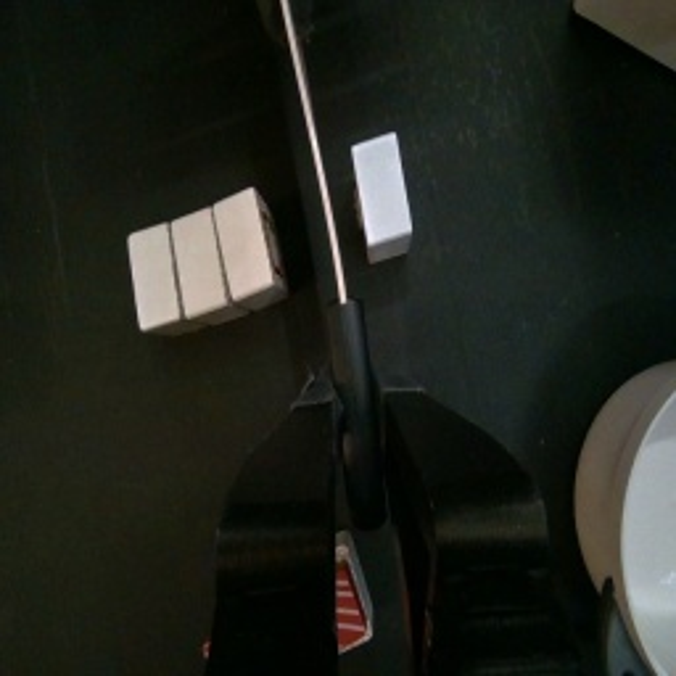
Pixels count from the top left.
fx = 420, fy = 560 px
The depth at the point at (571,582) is 219 mm.
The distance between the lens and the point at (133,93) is 258 mm.
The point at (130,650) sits 236 mm from the camera.
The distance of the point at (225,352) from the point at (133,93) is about 138 mm.
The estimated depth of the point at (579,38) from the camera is 238 mm.
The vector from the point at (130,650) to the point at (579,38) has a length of 370 mm.
